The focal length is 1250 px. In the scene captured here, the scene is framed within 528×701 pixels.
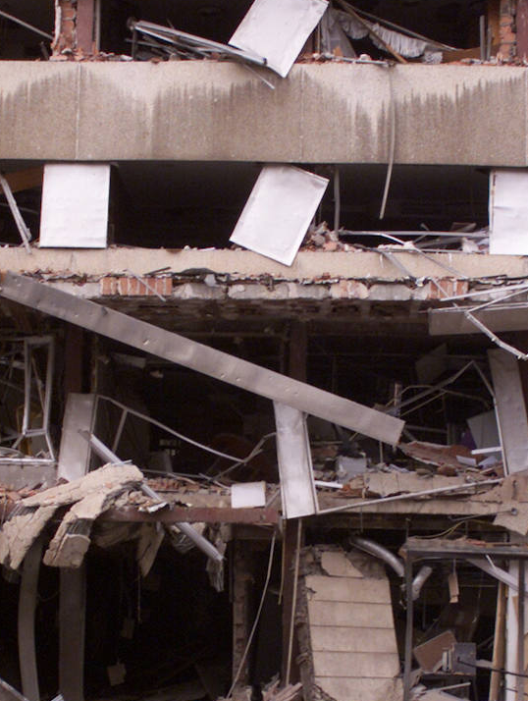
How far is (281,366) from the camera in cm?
1961

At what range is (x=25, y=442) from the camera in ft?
62.2

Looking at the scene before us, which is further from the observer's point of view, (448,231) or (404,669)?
(448,231)

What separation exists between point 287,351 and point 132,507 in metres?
4.08

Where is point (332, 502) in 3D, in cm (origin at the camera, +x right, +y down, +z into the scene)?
(98, 218, 1790)

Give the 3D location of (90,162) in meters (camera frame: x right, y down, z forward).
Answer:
(-2.63, -2.85, 19.15)

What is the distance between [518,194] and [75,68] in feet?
23.1

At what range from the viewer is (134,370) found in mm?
21301

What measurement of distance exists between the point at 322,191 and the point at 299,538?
528cm

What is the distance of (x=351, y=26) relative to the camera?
20.0 metres

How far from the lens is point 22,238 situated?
62.9 ft

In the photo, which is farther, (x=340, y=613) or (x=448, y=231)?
(x=448, y=231)

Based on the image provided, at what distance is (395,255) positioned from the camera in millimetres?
18652

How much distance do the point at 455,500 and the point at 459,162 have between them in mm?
5079

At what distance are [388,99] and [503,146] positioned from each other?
6.22ft

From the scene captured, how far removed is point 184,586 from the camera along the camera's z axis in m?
22.8

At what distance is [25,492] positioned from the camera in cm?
1740

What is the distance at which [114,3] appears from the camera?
69.4ft

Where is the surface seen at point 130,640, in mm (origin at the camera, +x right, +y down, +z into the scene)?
(-2394, 5182, 22171)

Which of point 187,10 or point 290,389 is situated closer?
point 290,389

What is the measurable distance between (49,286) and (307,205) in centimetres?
426
